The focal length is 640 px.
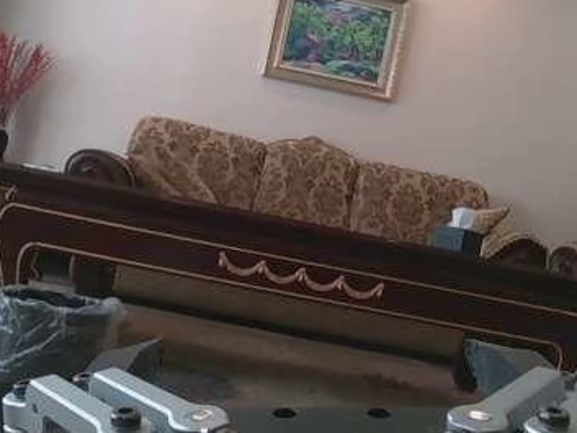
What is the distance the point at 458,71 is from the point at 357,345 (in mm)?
1900

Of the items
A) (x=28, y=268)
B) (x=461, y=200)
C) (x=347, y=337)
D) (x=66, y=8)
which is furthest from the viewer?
(x=66, y=8)

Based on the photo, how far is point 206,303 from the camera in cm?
291.2

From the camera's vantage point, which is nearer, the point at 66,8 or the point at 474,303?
the point at 474,303

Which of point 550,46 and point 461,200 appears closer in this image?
point 461,200

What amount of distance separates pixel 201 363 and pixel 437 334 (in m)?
1.22

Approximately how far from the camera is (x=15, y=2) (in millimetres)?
3799

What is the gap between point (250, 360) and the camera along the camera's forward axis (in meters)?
2.25

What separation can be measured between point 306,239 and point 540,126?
8.913 feet

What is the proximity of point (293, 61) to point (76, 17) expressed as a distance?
1.33 meters

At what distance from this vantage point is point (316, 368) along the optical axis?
2.33 m

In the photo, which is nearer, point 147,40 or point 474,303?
point 474,303

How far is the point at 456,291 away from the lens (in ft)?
5.72

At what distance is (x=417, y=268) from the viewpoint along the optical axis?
1.73m

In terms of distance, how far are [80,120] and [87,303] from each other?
270.8cm

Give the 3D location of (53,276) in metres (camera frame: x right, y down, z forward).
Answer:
(-1.122, 0.288, 3.049)

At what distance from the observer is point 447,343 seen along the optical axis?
2903 millimetres

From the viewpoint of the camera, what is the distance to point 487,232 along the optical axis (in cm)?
311.5

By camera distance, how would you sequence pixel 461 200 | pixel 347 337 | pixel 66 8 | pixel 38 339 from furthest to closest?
pixel 66 8 > pixel 461 200 > pixel 347 337 > pixel 38 339

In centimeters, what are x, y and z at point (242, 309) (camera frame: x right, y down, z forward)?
(-20.7, 42.2, 291.6)

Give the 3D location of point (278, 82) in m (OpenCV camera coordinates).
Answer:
(-0.059, -0.810, 3.853)

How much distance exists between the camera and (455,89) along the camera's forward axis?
3.89 metres

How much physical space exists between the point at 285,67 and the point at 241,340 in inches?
74.33
